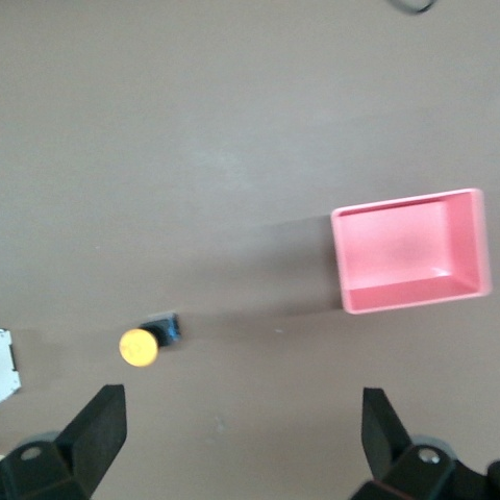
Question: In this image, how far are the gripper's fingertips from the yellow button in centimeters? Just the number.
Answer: 27.9

